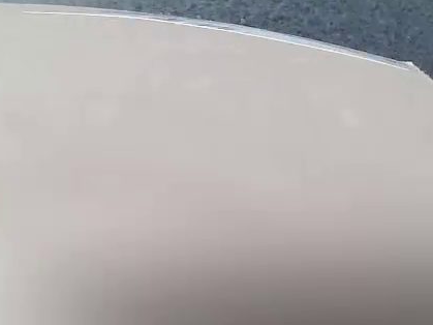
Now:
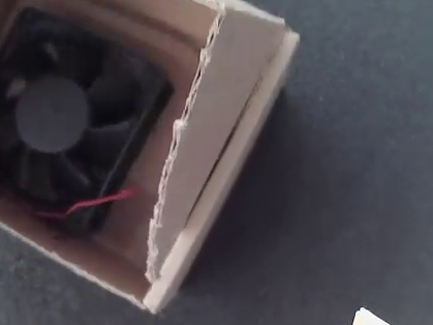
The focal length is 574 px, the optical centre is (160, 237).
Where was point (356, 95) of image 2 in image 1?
out of view
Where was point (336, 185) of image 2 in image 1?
out of view
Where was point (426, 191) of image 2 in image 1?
out of view
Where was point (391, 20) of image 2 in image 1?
out of view
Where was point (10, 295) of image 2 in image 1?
out of view
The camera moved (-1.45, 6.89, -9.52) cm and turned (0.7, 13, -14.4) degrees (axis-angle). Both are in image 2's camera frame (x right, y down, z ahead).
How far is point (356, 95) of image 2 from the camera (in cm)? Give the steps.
In image 1: out of view, so can't triangulate
Depth by eye ≈ 29.6 cm
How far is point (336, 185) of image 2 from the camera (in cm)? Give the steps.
In image 1: out of view, so can't triangulate
Depth by eye ≈ 30.0 cm
